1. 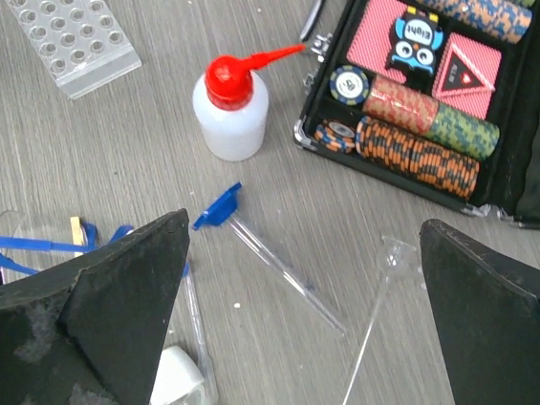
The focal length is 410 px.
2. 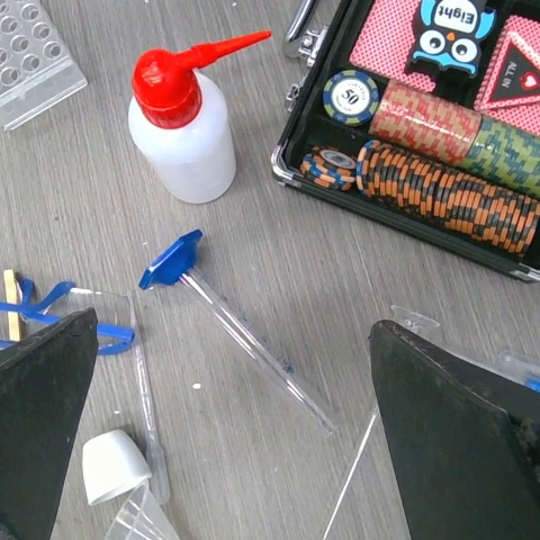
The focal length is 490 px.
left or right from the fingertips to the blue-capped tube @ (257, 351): right
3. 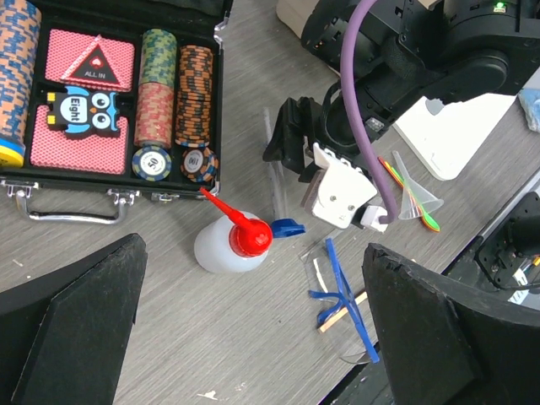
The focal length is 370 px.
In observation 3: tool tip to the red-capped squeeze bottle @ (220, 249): 18.9 centimeters
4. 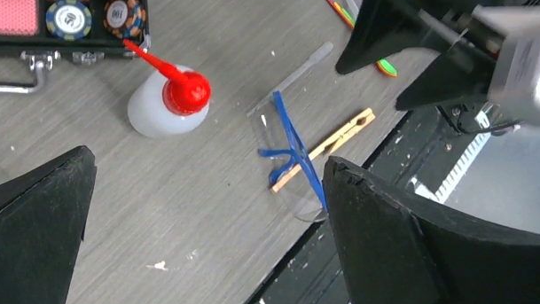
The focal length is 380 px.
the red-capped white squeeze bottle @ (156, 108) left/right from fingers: left: 4.5 centimeters
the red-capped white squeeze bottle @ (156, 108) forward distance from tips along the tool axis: 12.1 centimeters
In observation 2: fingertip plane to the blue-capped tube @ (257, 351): 10.1 centimeters
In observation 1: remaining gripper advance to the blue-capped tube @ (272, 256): 11.1 centimeters
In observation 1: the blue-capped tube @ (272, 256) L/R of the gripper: left
